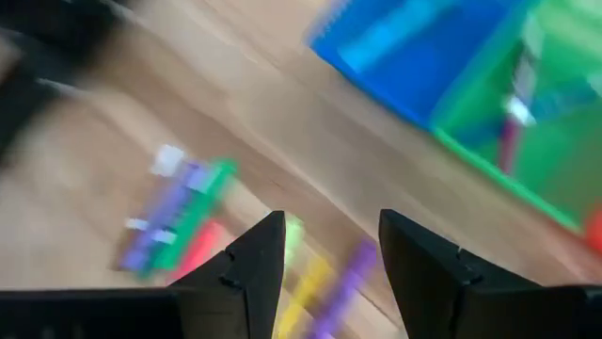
Operator: you're the gripper. is the purple highlighter at (176, 193) less than 6 in from your fingertips? Write 1 for yes and 0 for no.
Robot: 0
